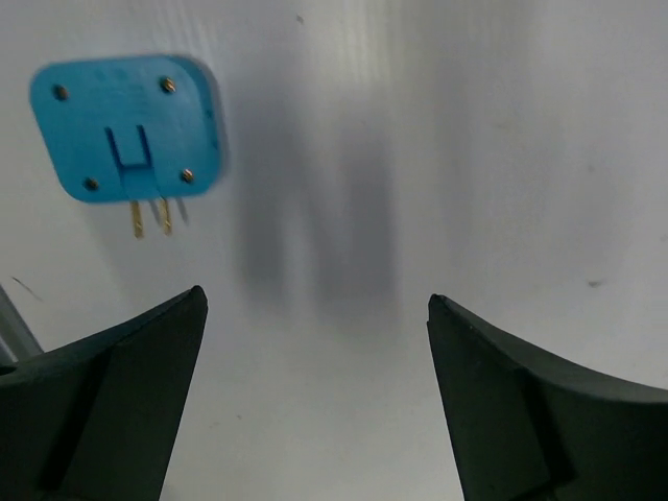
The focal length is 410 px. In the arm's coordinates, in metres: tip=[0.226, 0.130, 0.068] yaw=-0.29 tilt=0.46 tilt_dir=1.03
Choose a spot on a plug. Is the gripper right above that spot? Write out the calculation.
Plug: pixel (128, 127)
Going straight down, the gripper lands at: (307, 237)
Error right in the picture ≈ -0.069 m
Error up in the picture ≈ 0.056 m
Picture right, in the arm's axes = (cos(yaw), sin(yaw)) = (cos(-0.29), sin(-0.29)) = (0.958, -0.286)
Picture up, in the arm's axes = (-sin(yaw), cos(yaw)) = (0.286, 0.958)
Move = error right * picture right + error up * picture up = -0.069 * (0.958, -0.286) + 0.056 * (0.286, 0.958) = (-0.050, 0.073) m
Goal = tip + move = (0.226, 0.130) + (-0.050, 0.073) = (0.176, 0.203) m
Length of the move = sqrt((-0.050)^2 + 0.073^2) = 0.088 m
Lined up (within 0.02 m)? 0.088 >= 0.02, so no
